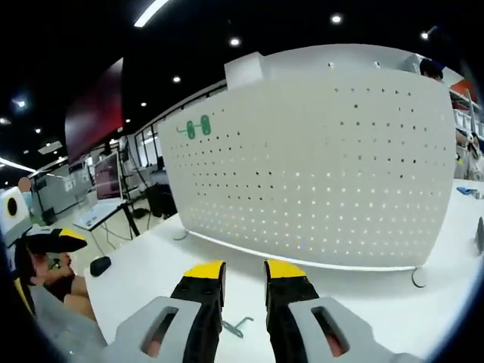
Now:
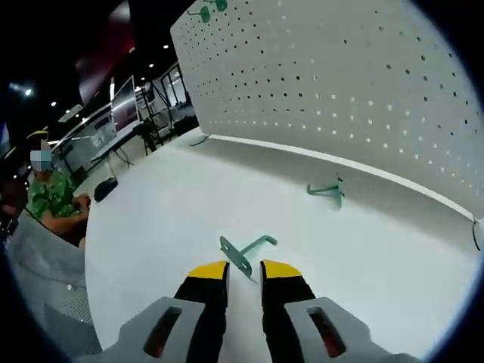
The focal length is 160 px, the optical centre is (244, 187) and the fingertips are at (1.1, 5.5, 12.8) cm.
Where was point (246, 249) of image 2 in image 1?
[237, 325]
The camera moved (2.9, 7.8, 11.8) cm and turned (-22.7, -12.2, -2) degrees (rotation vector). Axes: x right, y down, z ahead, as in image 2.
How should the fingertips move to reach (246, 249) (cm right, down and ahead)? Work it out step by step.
Match in image 1: (237, 325)
Lens distortion: too large to triangulate
Depth by eye ≈ 14.3 cm
Right of the camera ≈ 0.2 cm
Down from the camera ≈ 5.8 cm
From the fingertips = (right, down, depth) - fingertips = (0.2, 5.8, 14.3) - (1.1, 5.5, 12.8) = (-0.9, 0.3, 1.5) cm
Between the fingers? no
